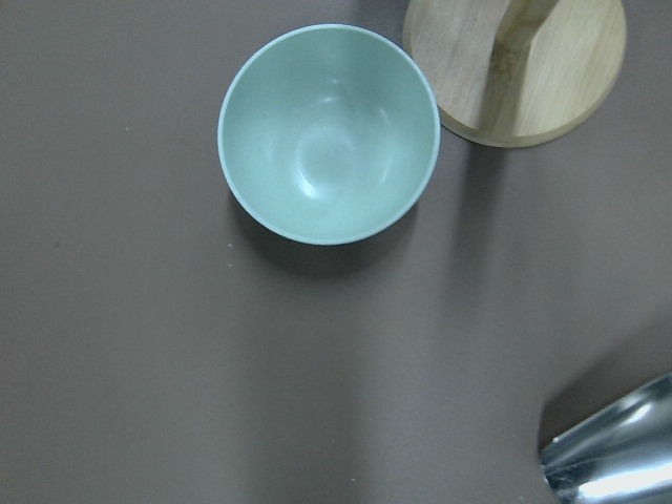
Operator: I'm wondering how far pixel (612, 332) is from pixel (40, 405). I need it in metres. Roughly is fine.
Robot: Around 0.41 m, point to point.
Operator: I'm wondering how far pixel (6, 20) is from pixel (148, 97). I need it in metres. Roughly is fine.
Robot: Around 0.13 m, point to point.
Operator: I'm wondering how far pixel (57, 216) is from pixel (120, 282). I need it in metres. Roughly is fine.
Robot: Around 0.07 m, point to point.
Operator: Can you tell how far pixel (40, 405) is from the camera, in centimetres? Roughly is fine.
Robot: 36 cm from the camera.
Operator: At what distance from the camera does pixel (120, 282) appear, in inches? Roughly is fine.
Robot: Its depth is about 14 in.
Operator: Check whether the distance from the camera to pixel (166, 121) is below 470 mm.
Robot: yes
